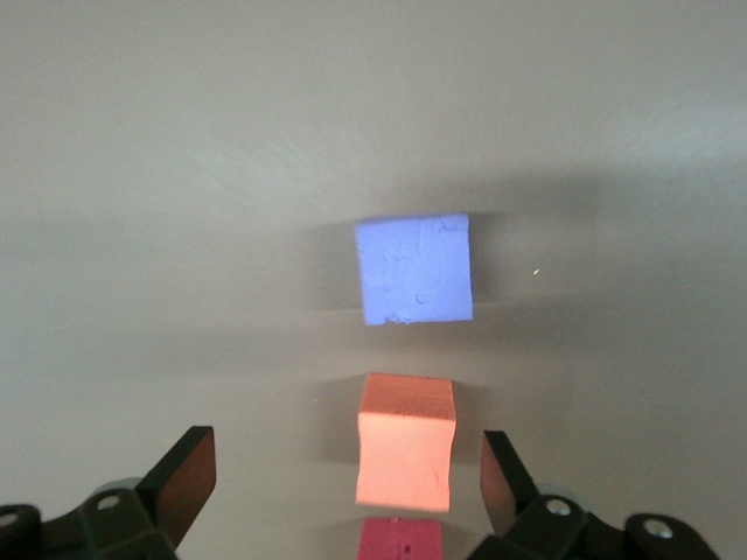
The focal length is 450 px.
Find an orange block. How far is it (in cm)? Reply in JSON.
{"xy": [405, 456], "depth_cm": 27.4}
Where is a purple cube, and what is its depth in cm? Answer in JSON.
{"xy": [414, 270], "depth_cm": 24.7}
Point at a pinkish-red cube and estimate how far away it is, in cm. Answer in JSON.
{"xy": [400, 540], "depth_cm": 33.1}
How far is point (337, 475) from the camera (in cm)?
34.6
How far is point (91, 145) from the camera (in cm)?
30.8
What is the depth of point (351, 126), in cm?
29.0
